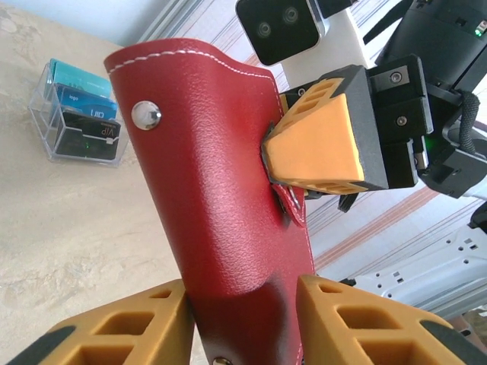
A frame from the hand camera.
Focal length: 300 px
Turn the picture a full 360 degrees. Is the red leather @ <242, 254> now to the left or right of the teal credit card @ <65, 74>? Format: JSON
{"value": "right"}

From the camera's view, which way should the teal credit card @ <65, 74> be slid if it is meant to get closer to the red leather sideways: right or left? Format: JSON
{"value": "right"}

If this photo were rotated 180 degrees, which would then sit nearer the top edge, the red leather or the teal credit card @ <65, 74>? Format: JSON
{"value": "the red leather"}

